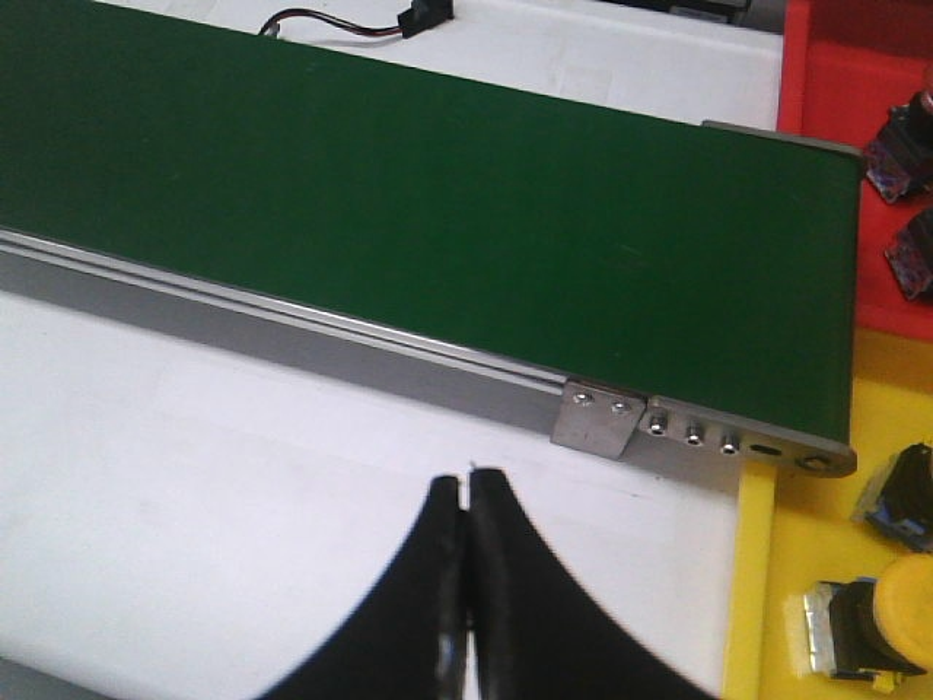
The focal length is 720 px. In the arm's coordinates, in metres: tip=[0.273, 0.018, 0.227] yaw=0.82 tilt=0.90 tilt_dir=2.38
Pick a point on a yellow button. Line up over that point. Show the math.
Yellow button: pixel (906, 584)
Going straight down, the gripper lands at: (474, 656)
Gap right in the picture ≈ 0.146 m
Gap up in the picture ≈ 0.020 m
Picture right, in the arm's axes = (cos(yaw), sin(yaw)) = (cos(0.82), sin(0.82)) = (0.682, 0.731)
Picture up, in the arm's axes = (-sin(yaw), cos(yaw)) = (-0.731, 0.682)
Move = gap right × picture right + gap up × picture up = 0.146 × (0.682, 0.731) + 0.020 × (-0.731, 0.682) = (0.085, 0.120) m
Goal = tip + move = (0.273, 0.018) + (0.085, 0.120) = (0.358, 0.138) m
Length of the move = √(0.085² + 0.120²) = 0.147 m
Lined up before moving (within 0.02 m)? 0.147 ≥ 0.02, so no
